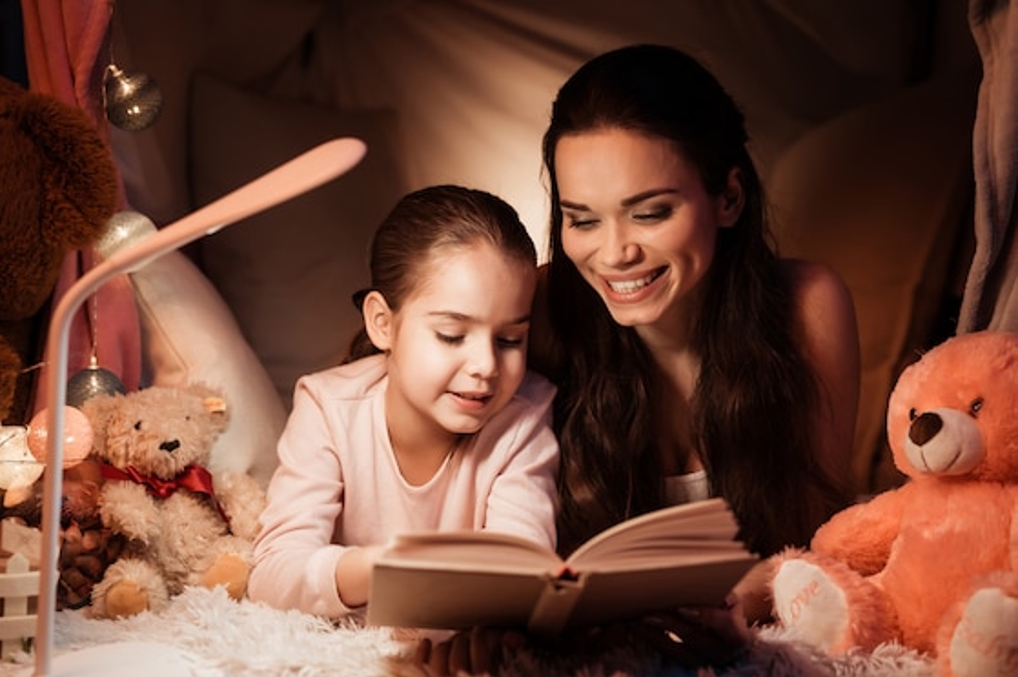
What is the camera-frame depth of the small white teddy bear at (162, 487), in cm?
174.5
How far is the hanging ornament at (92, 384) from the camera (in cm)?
186.8
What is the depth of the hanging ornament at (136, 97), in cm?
193.8
